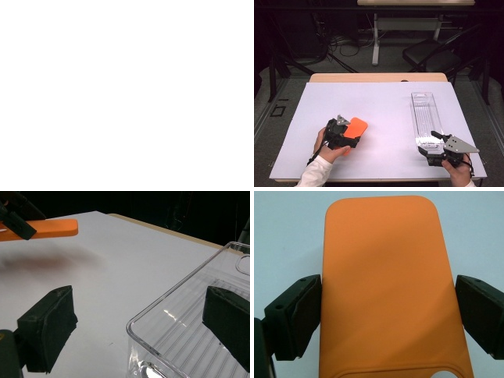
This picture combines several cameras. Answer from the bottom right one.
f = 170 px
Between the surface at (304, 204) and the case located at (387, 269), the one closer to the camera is the case located at (387, 269).
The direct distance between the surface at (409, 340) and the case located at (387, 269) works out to 37 millimeters.
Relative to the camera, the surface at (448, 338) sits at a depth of 83 millimeters.
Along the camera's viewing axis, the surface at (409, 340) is 81 millimeters out.
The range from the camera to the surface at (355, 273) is 89 millimeters.
